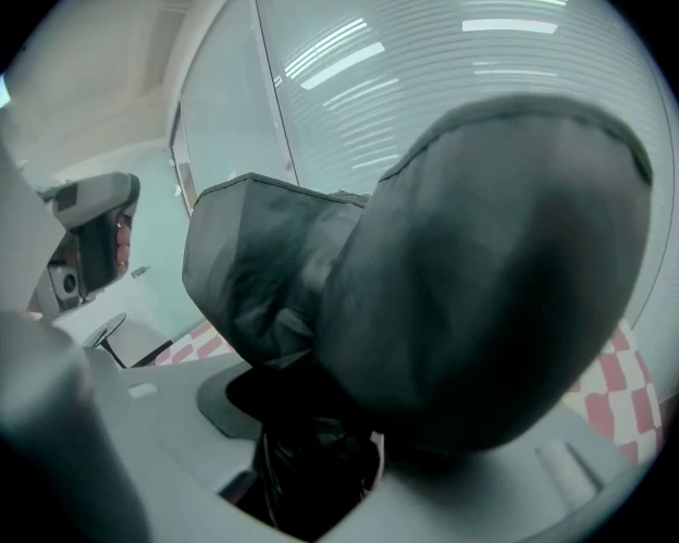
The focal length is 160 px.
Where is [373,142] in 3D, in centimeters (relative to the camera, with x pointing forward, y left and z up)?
(30.9, -7.8, 29.3)

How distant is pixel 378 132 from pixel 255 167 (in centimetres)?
51.6

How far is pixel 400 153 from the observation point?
29.3 centimetres

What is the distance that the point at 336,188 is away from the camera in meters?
0.416

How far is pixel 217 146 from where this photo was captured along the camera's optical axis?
0.641 metres

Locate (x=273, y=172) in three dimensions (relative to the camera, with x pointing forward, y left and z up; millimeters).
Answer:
(514, 238, 357)

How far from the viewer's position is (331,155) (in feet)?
1.234

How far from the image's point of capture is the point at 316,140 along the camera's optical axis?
0.375 m

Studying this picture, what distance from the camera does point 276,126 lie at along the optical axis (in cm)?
40.4

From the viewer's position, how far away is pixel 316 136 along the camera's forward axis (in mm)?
369

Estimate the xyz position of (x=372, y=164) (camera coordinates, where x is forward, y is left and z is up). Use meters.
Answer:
(0.338, -0.078, 0.248)

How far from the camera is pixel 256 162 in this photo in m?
0.540

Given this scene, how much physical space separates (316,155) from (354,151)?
12.0 centimetres

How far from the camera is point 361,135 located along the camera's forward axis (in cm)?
31.4
